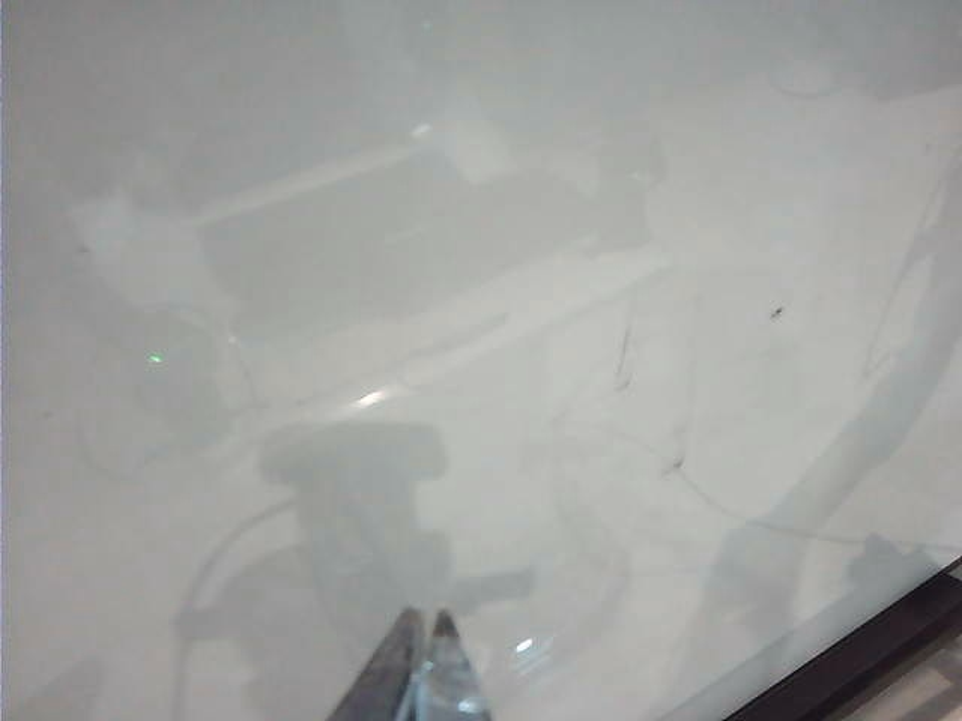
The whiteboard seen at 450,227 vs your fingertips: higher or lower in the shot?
Higher.
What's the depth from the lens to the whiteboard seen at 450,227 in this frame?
298 mm.
